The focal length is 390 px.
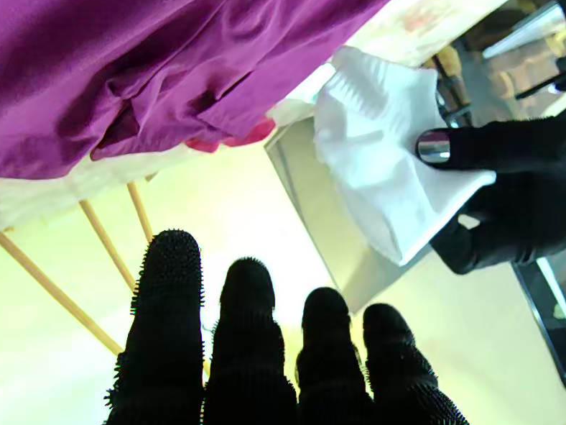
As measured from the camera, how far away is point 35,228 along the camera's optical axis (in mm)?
544

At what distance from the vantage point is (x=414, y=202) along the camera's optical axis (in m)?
0.171

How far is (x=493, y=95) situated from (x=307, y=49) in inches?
56.40

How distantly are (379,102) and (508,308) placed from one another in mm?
1045

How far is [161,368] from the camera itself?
0.088 meters

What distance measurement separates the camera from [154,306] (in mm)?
97

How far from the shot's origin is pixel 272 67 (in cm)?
37.9

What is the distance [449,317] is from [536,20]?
55.28 inches

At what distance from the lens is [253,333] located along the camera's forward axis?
3.81 inches

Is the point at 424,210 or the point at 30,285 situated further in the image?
the point at 30,285

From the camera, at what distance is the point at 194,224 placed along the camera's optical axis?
2.152 feet

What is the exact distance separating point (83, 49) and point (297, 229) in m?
0.564

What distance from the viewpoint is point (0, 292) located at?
0.512 metres

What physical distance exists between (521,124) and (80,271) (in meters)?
0.555

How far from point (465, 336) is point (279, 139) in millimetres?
639

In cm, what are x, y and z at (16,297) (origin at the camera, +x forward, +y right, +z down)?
(52.0, -31.3, 10.0)

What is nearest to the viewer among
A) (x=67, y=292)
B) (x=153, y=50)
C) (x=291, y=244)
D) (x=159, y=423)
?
(x=159, y=423)

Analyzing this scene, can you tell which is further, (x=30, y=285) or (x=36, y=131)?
(x=30, y=285)

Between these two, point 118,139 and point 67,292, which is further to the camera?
point 67,292

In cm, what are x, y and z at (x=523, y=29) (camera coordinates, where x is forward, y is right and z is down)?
(155.0, 104.2, -79.6)

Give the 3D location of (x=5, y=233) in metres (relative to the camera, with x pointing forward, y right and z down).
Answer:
(0.526, -0.330, 0.024)

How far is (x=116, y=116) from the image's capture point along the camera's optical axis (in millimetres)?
319

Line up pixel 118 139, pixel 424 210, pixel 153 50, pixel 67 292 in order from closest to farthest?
1. pixel 424 210
2. pixel 153 50
3. pixel 118 139
4. pixel 67 292
